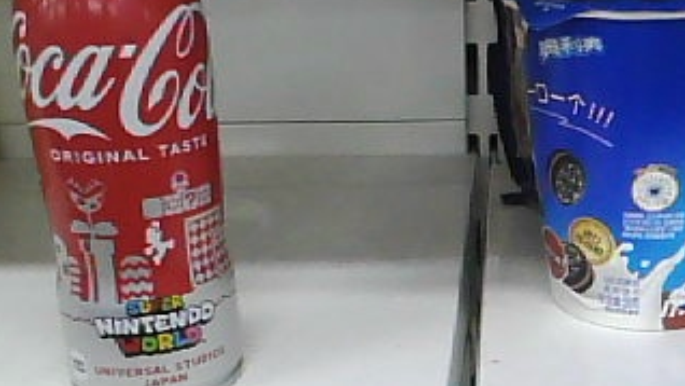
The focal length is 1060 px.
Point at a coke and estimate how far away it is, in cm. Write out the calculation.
Location: (113, 42)
Endpoints: (26, 114), (211, 86)
Apparent size = sqrt((211 - 26)**2 + (114 - 86)**2) = 187 px
Real size ~ 4.9 cm
Distance from the camera = focal length * real size / apparent size = 1060 * 4.9 / 187 = 27.8 cm
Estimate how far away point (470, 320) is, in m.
0.39
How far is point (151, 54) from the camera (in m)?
0.28
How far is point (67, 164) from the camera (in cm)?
28.7
